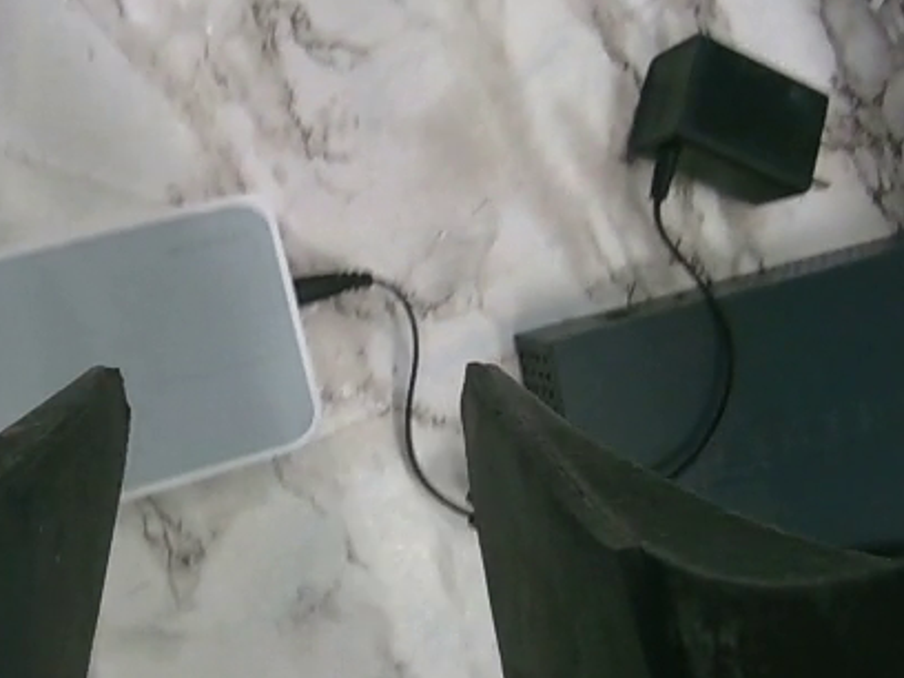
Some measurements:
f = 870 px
### In pixel coordinates, is x of the black power lead @ <326, 286> minus x of the small adapter @ <738, 122> negative or positive?
Negative.

### For someone facing the camera, would it be right to tell them the black power lead @ <326, 286> is on their left compared to the small adapter @ <738, 122>?
No.

